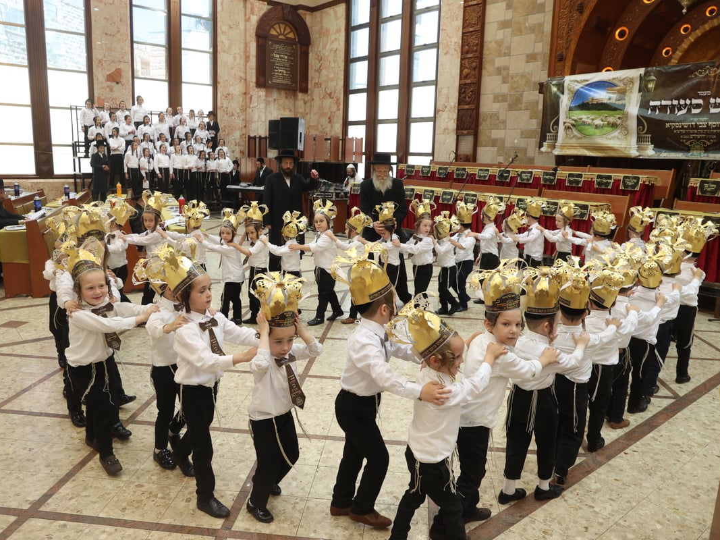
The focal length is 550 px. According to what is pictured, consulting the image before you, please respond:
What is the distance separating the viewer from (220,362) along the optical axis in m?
2.72

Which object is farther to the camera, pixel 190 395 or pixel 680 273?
pixel 680 273

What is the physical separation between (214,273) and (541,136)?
7810 mm

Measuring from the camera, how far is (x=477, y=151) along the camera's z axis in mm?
14279

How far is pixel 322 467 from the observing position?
3462mm

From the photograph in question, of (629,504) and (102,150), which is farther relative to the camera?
(102,150)

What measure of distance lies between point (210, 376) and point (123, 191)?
13269 millimetres

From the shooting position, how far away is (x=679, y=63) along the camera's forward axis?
11655 mm

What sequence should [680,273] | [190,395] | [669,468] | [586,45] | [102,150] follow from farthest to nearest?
[102,150] → [586,45] → [680,273] → [669,468] → [190,395]

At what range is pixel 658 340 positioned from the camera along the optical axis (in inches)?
183

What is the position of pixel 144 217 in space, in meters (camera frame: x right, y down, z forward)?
(-2.33, -0.56, 5.92)

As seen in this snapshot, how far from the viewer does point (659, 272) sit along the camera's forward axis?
4.06m

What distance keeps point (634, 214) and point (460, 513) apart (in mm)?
4951

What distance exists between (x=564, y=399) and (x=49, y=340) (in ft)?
16.6

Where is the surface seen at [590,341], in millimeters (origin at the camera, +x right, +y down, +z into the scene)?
(1296, 404, 3101)

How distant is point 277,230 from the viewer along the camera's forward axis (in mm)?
7144

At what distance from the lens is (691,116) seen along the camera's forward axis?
31.8 feet

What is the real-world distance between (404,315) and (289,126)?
14.1 metres

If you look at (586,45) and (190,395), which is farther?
(586,45)

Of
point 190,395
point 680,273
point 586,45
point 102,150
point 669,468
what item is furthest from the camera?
point 102,150

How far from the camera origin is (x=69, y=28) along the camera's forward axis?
15573 mm

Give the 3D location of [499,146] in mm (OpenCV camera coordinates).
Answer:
(3475, -3065, 13726)

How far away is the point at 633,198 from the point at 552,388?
24.4 feet
